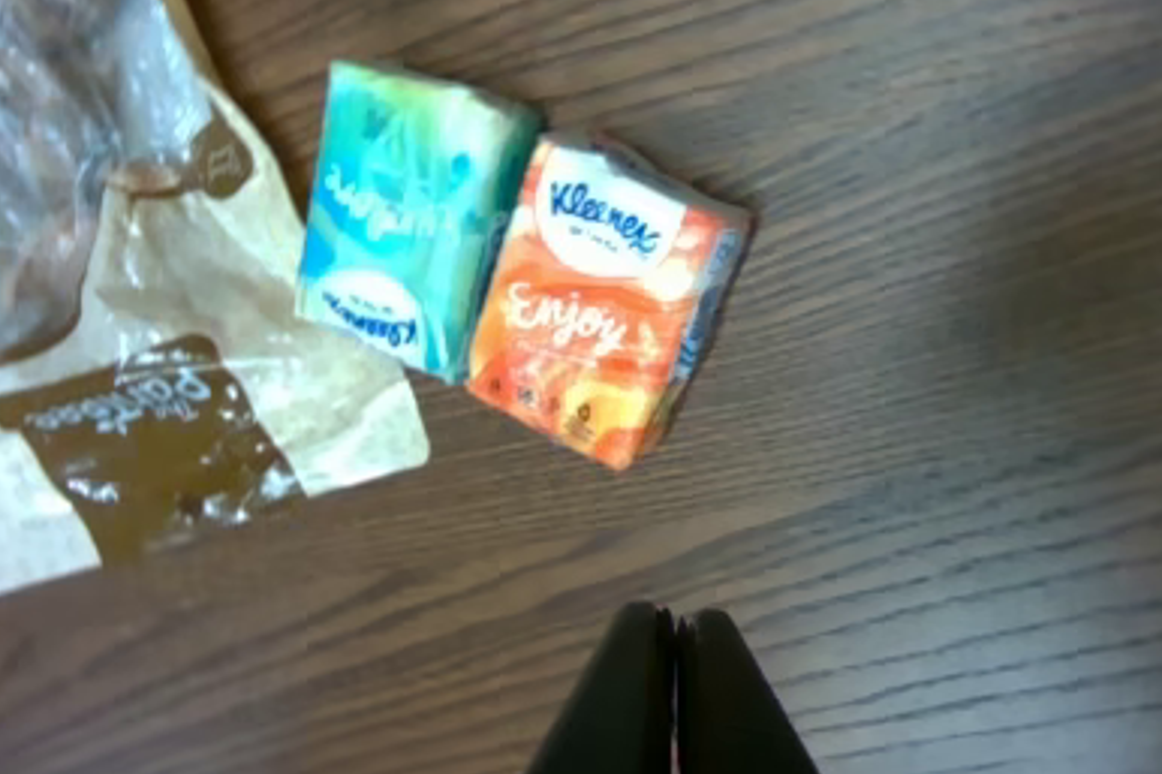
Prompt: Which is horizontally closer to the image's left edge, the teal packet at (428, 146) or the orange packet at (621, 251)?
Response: the teal packet

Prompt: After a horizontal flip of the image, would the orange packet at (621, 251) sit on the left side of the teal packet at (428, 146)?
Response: yes

